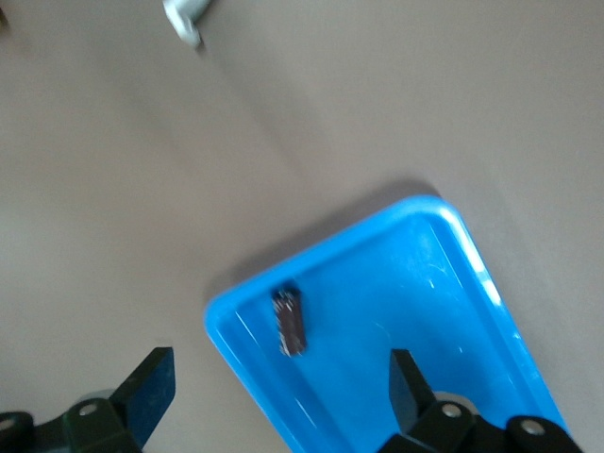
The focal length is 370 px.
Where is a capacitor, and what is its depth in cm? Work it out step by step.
Pixel: (291, 322)
Edges: (276, 321), (303, 316)
Size in the image = √((303 − 276)² + (321 − 316)²) = 27 px
Physical size ≈ 2.6 cm
Distance from the camera = focal length × physical size / size in the image = 370 × 2.6 / 27 = 35.6 cm
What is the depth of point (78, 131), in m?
0.351
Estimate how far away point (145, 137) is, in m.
0.344
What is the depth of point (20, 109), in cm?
35.2
